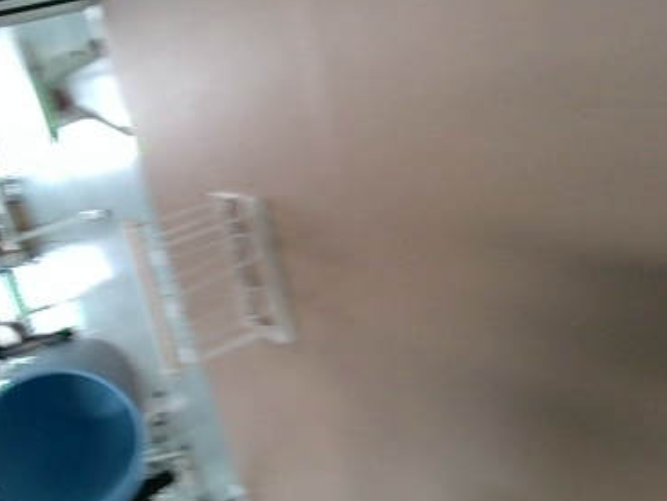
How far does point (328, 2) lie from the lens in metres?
0.69

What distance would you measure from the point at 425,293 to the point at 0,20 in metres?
0.98

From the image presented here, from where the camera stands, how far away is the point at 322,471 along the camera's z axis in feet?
3.74

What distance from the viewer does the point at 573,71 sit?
491mm

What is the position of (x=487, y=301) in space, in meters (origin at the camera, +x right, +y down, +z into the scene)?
(0.137, 0.046, 0.646)

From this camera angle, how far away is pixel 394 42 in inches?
24.93

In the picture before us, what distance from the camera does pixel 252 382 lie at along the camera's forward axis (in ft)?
4.22

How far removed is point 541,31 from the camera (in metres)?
0.50

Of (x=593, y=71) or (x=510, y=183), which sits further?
(x=510, y=183)

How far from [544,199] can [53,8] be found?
1085mm

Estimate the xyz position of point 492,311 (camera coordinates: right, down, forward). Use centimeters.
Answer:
(14.2, 5.6, 64.7)

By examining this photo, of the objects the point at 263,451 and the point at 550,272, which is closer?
the point at 550,272

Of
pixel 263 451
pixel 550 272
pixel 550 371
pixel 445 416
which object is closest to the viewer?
pixel 550 272

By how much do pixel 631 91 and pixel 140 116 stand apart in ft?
3.38

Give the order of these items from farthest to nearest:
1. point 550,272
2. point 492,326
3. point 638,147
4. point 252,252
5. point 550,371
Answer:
point 252,252
point 492,326
point 550,371
point 550,272
point 638,147

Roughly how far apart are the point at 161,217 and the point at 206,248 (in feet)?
0.75

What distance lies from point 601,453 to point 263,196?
55.0 cm

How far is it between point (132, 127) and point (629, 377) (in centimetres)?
109.8

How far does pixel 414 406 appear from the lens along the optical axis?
2.684 feet

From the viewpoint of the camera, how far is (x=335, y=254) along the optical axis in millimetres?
855

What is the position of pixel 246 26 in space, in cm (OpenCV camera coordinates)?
(-10.5, -26.9, 84.7)

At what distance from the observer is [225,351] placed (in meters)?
1.35
